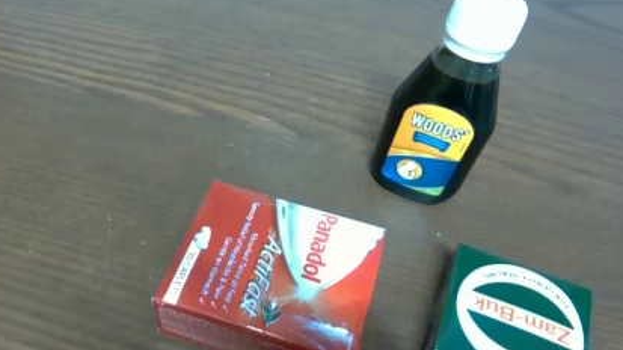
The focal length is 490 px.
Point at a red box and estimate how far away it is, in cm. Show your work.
Position in the image: (264, 291)
Opposite edges: (180, 251), (365, 311)
Size in the image = √((365 − 180)² + (311 − 251)²) = 194 px
Real size ≈ 8.2 cm
Depth = focal length × real size ÷ size in the image = 490 × 8.2 ÷ 194 = 20.7 cm
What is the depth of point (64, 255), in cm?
24.1
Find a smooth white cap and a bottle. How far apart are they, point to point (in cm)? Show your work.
Smooth white cap: pixel (489, 9), depth ≈ 20.3 cm
Bottle: pixel (442, 113), depth ≈ 23.4 cm
Gap in the image plane ≈ 3.7 cm
Depth gap = 23.4 − 20.3 = 3.1 cm
Distance = √(gap in the image plane² + depth gap²) = √(3.7² + 3.1²) = 4.8 cm
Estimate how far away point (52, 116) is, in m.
0.299
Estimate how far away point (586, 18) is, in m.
0.434
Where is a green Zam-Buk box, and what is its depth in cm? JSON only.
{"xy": [509, 341], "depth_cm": 20.7}
